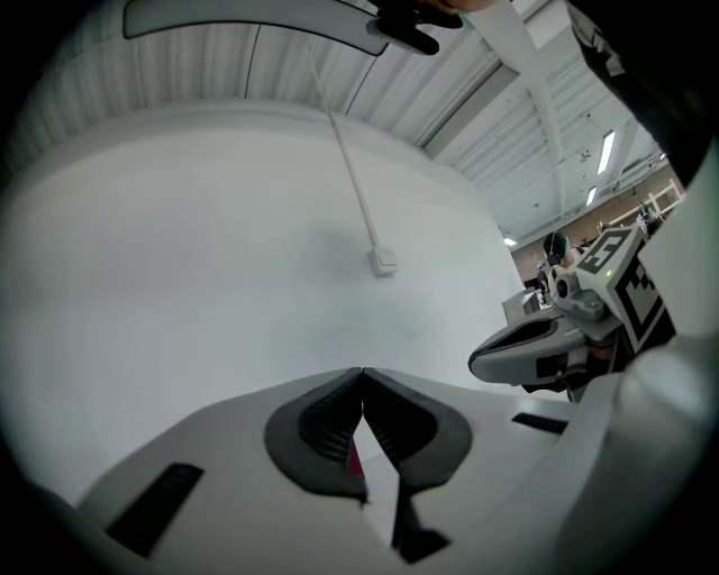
Relative to the camera, pixel (x=472, y=340) sits at a depth of seventy-one centimetres.
The distance between the lens and pixel (x=274, y=147) is fifty-three centimetres.
From the lens, the wall socket seen at (x=384, y=263) is about fifty-three centimetres away.
The direct distance between the wall socket seen at (x=384, y=263) and pixel (x=240, y=169) works out to fifty-nine centimetres.
The distance between the lens and pixel (x=371, y=237) is fifty-nine centimetres.
The direct distance between pixel (x=371, y=237) and pixel (x=472, y=340) works out to sixty-seven centimetres.
